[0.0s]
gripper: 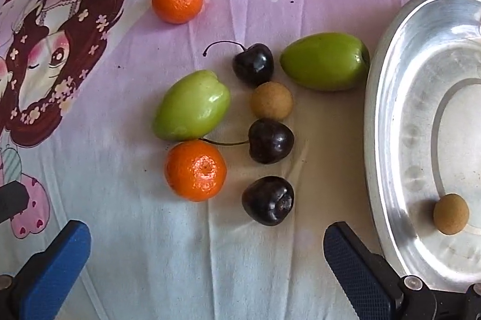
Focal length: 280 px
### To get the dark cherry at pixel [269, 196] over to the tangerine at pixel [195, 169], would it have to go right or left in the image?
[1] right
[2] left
2

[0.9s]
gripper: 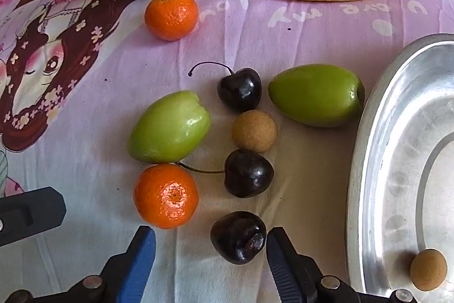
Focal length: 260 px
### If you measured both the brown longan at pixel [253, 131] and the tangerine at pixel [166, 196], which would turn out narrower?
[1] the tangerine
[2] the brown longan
2

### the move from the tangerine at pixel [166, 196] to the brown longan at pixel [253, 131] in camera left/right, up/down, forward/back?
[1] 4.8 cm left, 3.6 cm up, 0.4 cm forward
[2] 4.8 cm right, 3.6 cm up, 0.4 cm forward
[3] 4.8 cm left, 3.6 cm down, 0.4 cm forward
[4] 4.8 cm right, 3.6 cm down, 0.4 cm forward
2

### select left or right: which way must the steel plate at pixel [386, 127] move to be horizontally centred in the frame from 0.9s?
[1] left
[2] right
1

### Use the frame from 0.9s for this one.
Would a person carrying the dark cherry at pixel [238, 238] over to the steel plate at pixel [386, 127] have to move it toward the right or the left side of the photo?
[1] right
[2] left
1

